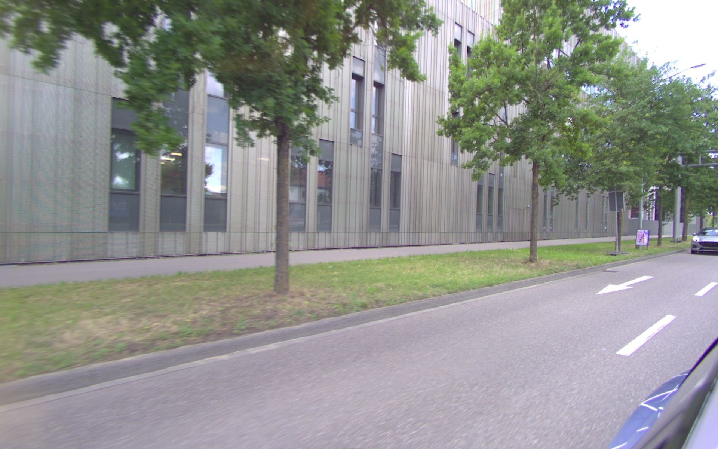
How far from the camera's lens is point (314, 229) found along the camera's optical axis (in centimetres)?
1497

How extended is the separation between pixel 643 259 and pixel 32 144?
2222 centimetres

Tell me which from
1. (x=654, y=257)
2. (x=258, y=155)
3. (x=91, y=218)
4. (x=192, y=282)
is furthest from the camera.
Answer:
(x=654, y=257)

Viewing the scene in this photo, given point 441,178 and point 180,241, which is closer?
point 180,241

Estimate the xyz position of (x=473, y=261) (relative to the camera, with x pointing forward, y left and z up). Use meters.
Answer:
(12.81, -4.13, -1.37)

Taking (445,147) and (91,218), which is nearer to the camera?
(91,218)

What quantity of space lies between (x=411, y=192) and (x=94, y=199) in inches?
516

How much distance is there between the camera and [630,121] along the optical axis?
17.0 metres

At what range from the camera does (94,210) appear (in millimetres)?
10183

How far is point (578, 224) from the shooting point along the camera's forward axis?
110 feet

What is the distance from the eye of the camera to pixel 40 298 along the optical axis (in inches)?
238

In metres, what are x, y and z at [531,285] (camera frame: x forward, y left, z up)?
(9.17, -4.39, -1.55)

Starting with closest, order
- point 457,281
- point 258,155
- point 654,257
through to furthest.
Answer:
1. point 457,281
2. point 258,155
3. point 654,257

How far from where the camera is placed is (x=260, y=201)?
44.0 feet

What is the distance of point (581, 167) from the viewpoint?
19188mm

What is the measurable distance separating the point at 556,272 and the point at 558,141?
16.9 ft

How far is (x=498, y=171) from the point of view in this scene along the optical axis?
2437 cm

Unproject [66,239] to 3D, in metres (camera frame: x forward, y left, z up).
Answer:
(9.86, 7.66, -0.48)

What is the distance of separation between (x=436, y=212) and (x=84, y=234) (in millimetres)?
15542

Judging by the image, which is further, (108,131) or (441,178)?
(441,178)

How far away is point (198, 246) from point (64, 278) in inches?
177

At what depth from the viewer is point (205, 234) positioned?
480 inches

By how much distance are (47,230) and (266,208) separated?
245 inches
